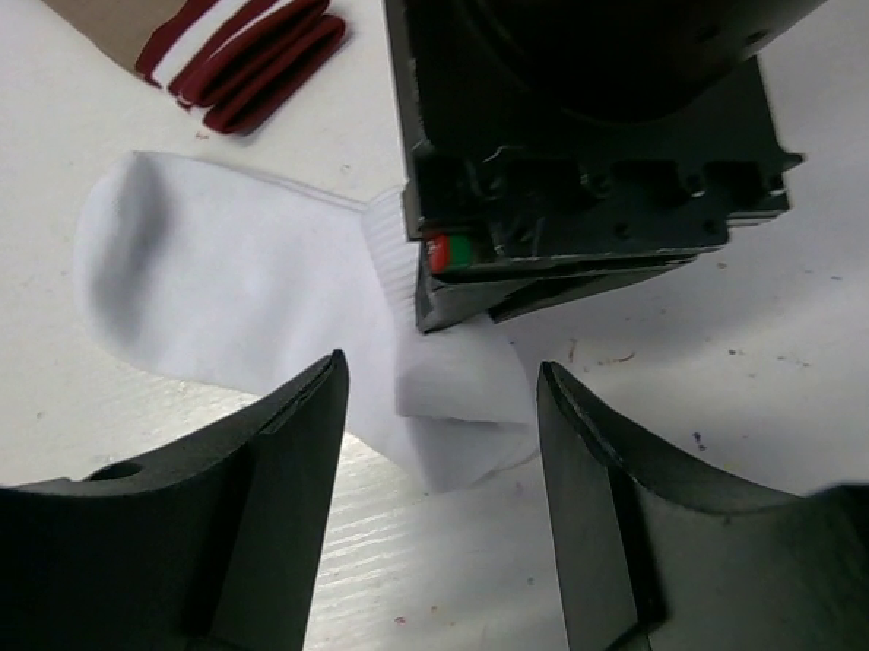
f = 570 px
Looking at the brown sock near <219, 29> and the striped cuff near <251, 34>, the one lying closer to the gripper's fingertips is the striped cuff.
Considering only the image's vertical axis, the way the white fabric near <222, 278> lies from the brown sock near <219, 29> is down.
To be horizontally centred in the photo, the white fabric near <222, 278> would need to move right.
